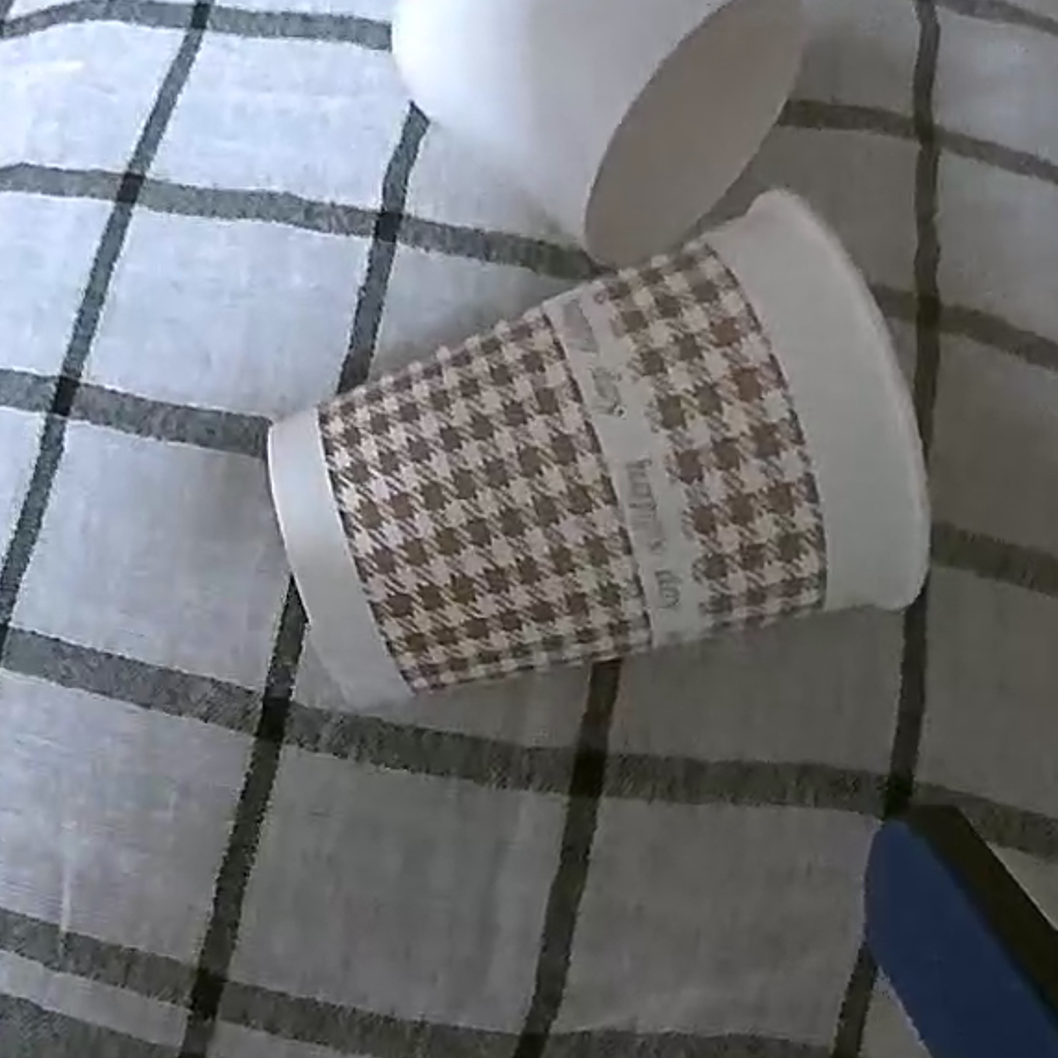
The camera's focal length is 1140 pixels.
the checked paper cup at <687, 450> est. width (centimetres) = 6
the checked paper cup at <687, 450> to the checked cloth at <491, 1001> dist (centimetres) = 10
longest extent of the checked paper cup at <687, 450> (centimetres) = 9
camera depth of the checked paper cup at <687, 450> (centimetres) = 16
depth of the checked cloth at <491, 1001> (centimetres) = 19
